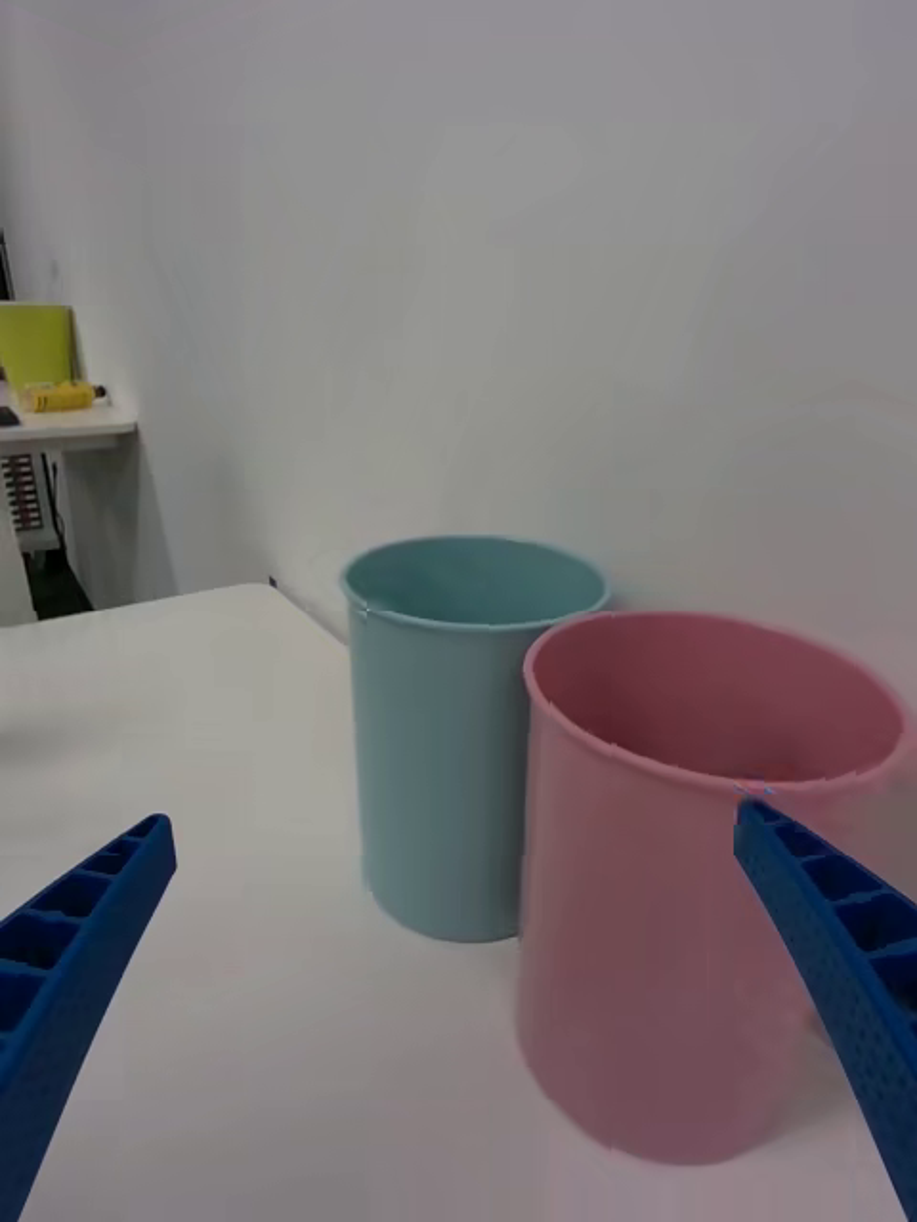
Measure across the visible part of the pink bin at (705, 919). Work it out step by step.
True span ~ 26.6 cm
Opposite edges: (577, 1122), (746, 623)
Span in the image = sqrt((746 - 577)**2 + (1122 - 623)**2) = 527 px
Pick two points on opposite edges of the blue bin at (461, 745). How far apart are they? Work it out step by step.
True span ~ 26.2 cm
Opposite edges: (385, 911), (490, 538)
Span in the image = sqrt((490 - 385)**2 + (911 - 538)**2) = 387 px
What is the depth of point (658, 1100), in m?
0.336
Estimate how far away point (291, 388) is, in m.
0.889
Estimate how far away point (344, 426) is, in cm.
79.2
